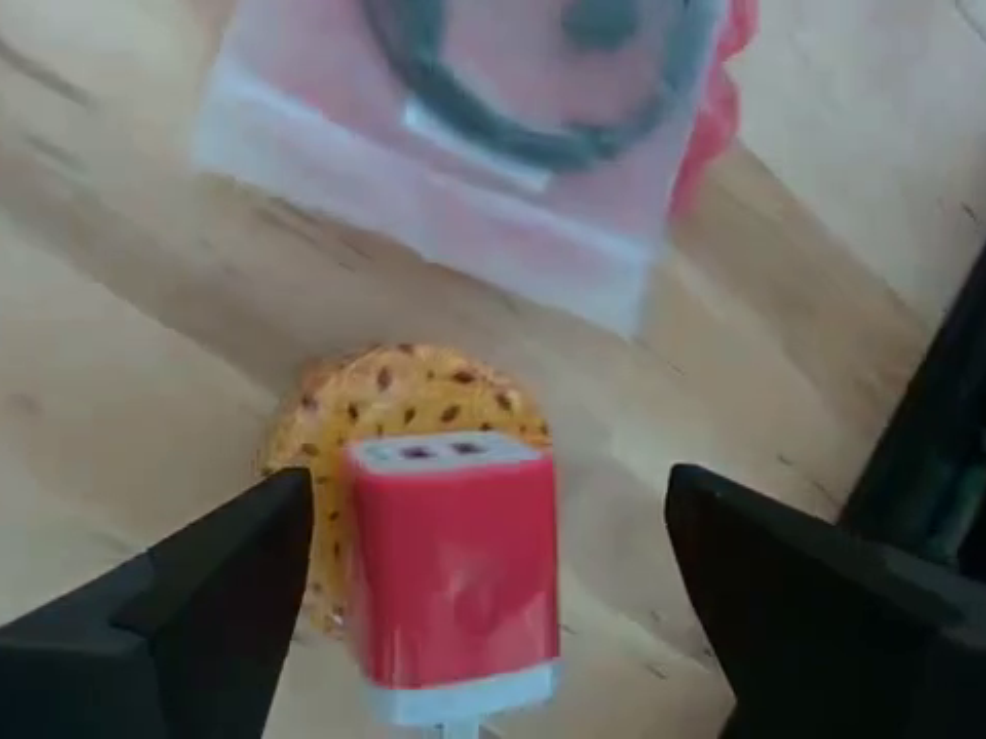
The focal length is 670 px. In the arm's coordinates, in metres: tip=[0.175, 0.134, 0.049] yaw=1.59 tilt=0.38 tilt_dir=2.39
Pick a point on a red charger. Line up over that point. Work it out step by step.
Red charger: at (454, 557)
Going straight down, the gripper lands at: (490, 485)
Gap right in the picture ≈ -0.010 m
Gap up in the picture ≈ -0.008 m
Picture right, in the arm's axes = (cos(yaw), sin(yaw)) = (cos(1.59), sin(1.59)) = (-0.019, 1.000)
Picture up, in the arm's axes = (-sin(yaw), cos(yaw)) = (-1.000, -0.019)
Move = gap right × picture right + gap up × picture up = -0.010 × (-0.019, 1.000) + (-0.008) × (-1.000, -0.019) = (0.008, -0.010) m
Target = tip + move = (0.175, 0.134) + (0.008, -0.010) = (0.183, 0.124) m
Distance to move = √(0.008² + (-0.010)²) = 0.013 m
Already lined up (within 0.02 m)? 0.013 < 0.02, so yes
